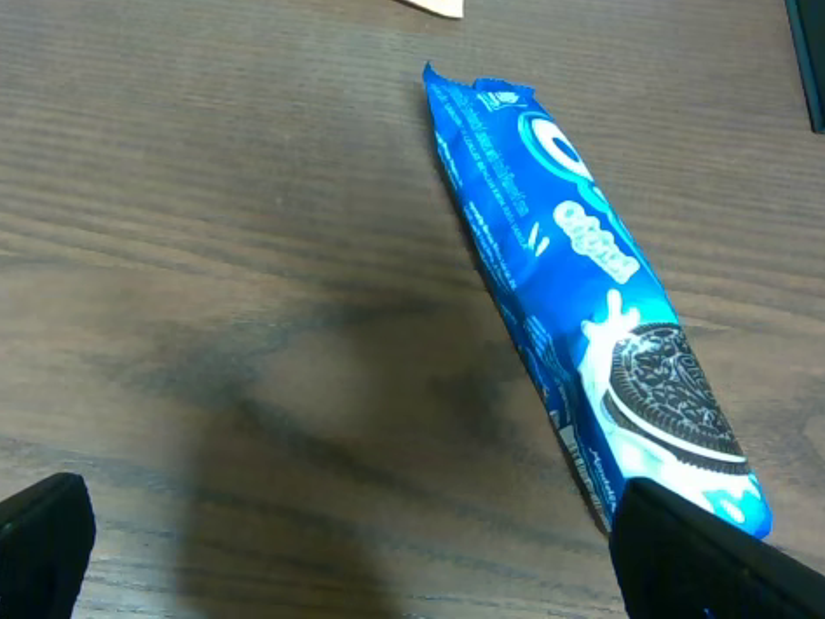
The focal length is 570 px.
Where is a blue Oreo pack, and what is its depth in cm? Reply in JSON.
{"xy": [640, 421], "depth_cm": 15.6}
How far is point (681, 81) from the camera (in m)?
0.252
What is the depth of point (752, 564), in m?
0.064
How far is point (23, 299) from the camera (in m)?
0.203
